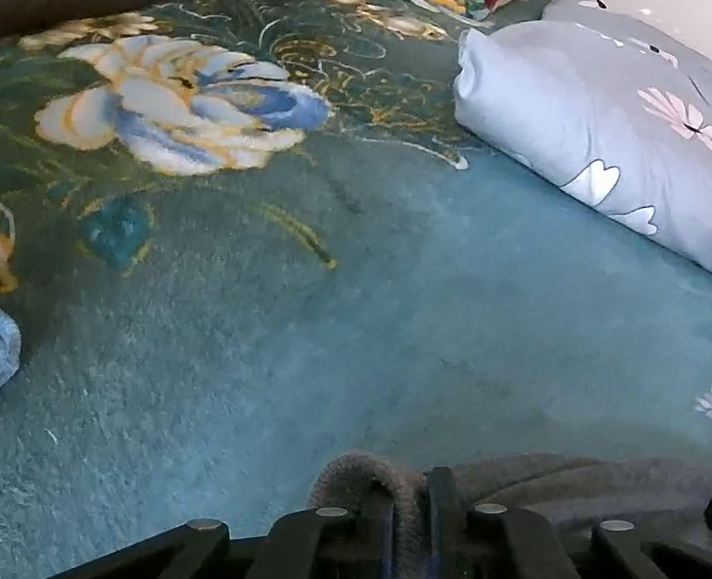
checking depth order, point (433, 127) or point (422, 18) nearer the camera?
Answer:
point (433, 127)
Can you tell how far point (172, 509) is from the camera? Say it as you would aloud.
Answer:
fifteen centimetres
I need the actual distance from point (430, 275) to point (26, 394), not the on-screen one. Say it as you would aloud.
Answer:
eighteen centimetres
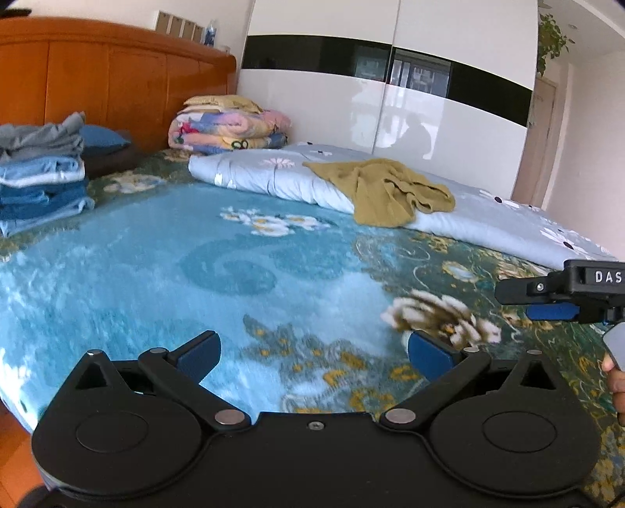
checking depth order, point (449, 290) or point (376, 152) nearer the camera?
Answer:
point (449, 290)
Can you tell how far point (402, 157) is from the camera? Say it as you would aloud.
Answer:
one hundred seventy-nine centimetres
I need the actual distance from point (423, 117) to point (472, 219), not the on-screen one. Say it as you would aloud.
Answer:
one hundred thirty-five centimetres
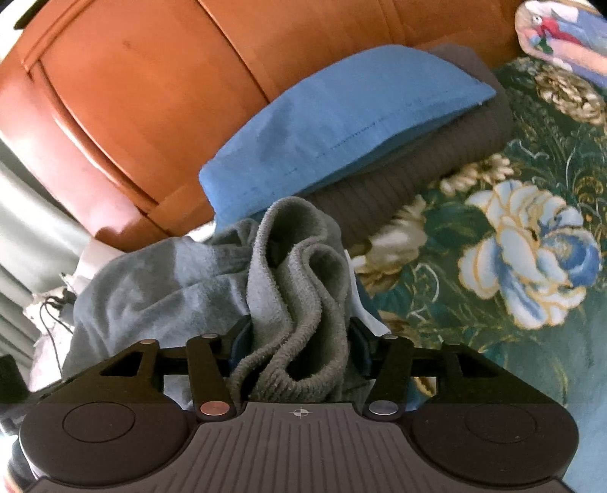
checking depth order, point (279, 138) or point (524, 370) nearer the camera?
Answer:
point (524, 370)
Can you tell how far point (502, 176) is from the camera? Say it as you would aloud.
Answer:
thirty centimetres
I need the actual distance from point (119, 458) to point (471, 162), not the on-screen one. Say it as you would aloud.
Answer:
forty-four centimetres
